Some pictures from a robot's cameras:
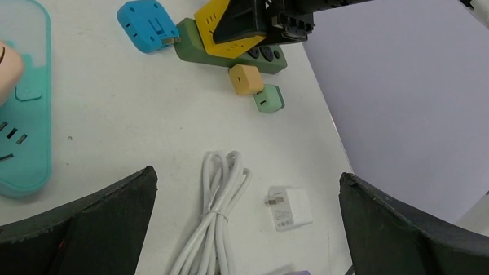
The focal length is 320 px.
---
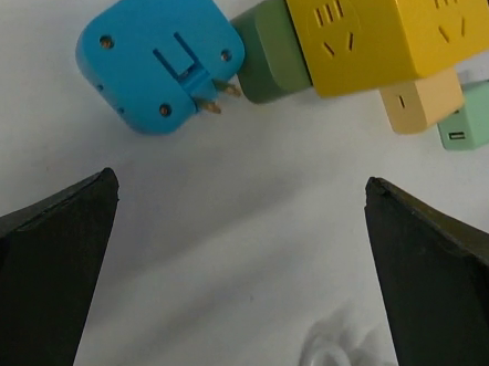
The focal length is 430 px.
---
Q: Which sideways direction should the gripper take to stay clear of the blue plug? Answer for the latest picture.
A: right
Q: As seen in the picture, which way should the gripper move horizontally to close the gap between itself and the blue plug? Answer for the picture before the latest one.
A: left
